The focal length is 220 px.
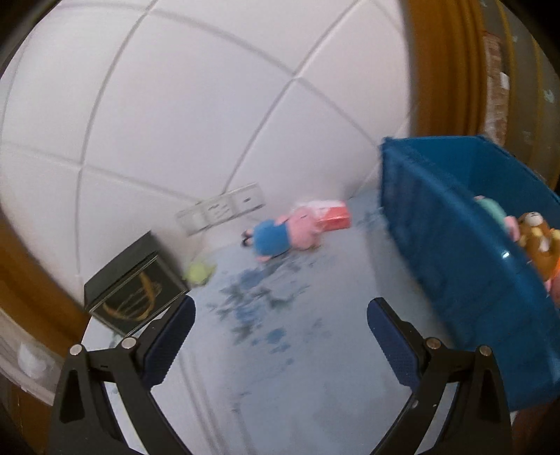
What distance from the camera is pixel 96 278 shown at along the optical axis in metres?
0.429

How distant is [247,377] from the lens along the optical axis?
0.384 metres

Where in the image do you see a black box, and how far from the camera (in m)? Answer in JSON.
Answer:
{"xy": [134, 290], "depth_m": 0.451}

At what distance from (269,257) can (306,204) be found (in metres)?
0.199

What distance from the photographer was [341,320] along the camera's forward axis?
44.2cm

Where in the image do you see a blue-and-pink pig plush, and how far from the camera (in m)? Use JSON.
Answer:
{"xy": [284, 236], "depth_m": 0.586}

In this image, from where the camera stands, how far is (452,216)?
0.247 m

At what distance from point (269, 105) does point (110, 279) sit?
0.604 meters

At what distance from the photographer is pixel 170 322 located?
8.1 cm

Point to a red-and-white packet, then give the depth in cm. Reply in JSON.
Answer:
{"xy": [330, 215], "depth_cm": 63.5}

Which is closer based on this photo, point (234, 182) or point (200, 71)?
point (200, 71)

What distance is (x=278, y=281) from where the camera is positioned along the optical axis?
1.829 ft

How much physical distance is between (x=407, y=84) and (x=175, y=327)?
892 mm

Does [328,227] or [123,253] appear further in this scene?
[328,227]

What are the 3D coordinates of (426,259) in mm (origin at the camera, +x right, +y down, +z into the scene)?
(294, 49, 355)

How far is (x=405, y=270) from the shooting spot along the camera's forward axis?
0.489 meters

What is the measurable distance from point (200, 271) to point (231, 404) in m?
0.389

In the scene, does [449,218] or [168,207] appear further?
[168,207]

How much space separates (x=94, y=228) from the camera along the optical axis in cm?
47.4

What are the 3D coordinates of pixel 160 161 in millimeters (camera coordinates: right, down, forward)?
(-301, -186, 467)
